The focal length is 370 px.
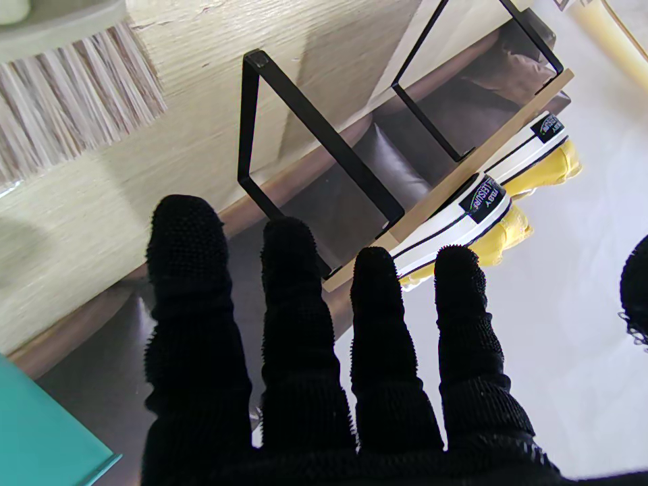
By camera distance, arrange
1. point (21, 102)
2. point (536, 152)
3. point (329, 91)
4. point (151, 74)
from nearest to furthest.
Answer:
1. point (21, 102)
2. point (151, 74)
3. point (536, 152)
4. point (329, 91)

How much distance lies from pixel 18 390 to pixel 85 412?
8.55 inches

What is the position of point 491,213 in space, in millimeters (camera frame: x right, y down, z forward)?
(122, -21, 255)

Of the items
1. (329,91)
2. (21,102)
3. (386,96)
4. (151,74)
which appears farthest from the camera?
(386,96)

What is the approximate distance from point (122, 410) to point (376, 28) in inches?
18.86

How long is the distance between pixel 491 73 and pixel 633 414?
1.974 feet

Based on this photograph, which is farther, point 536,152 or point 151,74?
point 536,152

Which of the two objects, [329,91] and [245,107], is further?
[329,91]

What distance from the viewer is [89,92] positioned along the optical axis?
0.170m

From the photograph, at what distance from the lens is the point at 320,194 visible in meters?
0.541

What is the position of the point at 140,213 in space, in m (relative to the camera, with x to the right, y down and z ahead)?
(-0.160, -0.026, 0.347)

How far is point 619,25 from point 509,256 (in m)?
0.669

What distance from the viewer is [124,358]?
0.440 m

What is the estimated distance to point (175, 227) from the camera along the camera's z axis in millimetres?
83

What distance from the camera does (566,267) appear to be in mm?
529

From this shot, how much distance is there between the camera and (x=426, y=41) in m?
0.479

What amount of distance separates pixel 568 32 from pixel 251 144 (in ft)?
2.535

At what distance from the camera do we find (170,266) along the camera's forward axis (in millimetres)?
81

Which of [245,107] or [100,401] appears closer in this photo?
[245,107]

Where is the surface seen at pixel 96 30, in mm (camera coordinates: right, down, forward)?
(-83, -79, 146)

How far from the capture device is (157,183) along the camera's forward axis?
1.072 ft

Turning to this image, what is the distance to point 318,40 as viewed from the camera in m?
0.309

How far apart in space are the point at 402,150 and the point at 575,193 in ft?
1.006
